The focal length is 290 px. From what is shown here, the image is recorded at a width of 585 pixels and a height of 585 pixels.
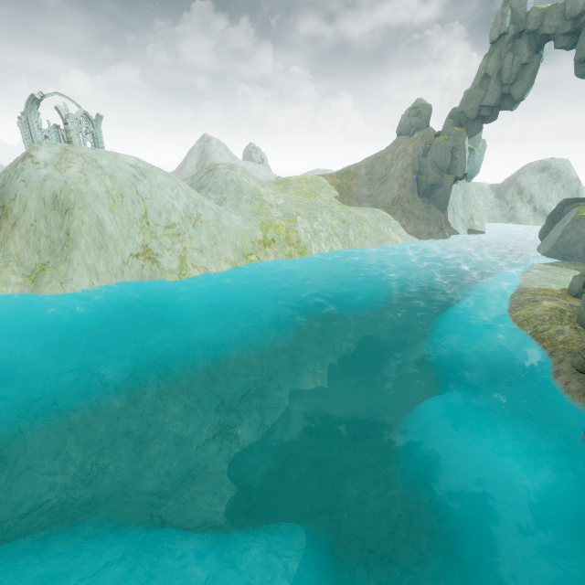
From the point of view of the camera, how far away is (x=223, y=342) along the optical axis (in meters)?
20.3

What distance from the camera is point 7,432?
13789mm

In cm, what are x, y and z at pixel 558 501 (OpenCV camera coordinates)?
(822, 644, 902)

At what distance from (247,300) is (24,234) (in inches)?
593

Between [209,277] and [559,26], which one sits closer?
[209,277]

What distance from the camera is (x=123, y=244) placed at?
20953 mm

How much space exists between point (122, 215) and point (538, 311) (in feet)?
93.0

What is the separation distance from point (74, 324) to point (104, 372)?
4.30m

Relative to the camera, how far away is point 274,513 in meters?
14.2

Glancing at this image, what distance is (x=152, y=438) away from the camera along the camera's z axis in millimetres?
16031

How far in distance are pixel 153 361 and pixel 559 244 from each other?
141ft

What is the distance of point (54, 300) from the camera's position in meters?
18.5

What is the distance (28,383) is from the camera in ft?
49.0

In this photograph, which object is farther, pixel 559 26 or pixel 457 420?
pixel 559 26

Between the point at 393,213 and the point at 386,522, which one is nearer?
the point at 386,522

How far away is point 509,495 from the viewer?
9.90 metres

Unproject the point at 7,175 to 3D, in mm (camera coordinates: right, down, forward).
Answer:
(-19241, -7875, 19766)

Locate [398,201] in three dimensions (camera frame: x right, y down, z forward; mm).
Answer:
(15643, -13361, 42969)

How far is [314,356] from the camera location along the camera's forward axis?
22.4 m

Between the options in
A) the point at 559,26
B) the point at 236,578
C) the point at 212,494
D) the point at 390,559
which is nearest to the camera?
the point at 236,578

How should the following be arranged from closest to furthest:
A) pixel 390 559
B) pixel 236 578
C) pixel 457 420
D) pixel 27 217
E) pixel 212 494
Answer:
pixel 236 578, pixel 390 559, pixel 457 420, pixel 212 494, pixel 27 217

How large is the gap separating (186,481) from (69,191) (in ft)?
62.8

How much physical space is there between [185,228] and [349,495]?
2139 centimetres
